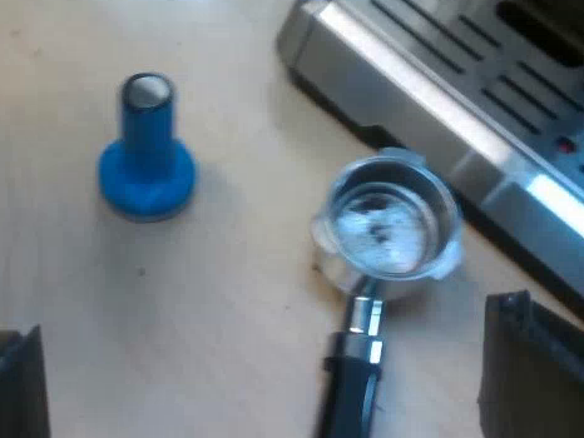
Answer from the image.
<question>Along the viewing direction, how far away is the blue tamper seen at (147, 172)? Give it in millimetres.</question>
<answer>372</answer>
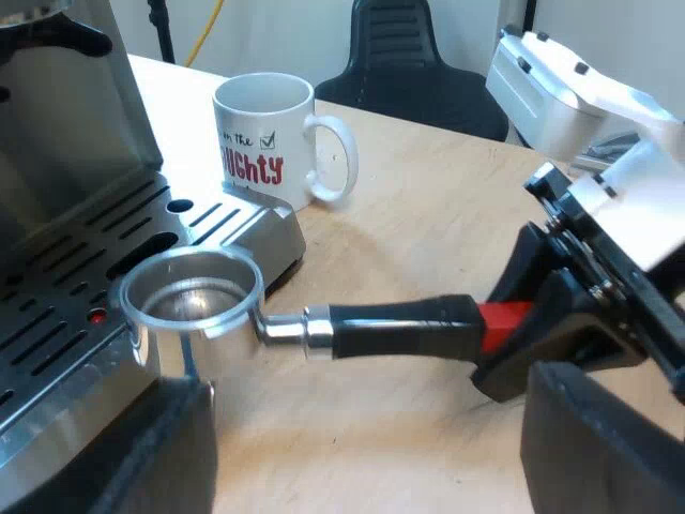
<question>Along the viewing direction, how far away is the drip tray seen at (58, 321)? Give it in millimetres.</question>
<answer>367</answer>
